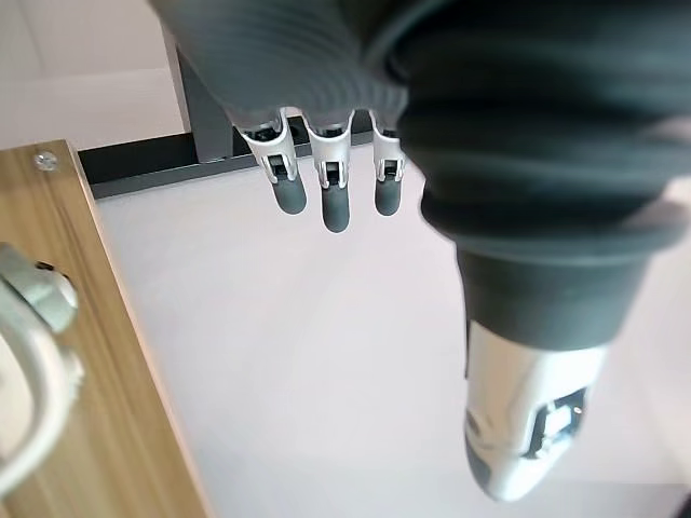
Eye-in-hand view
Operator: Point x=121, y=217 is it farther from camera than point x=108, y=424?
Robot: yes
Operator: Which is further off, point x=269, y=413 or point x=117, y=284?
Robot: point x=269, y=413
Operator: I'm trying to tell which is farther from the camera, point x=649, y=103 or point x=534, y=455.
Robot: point x=534, y=455
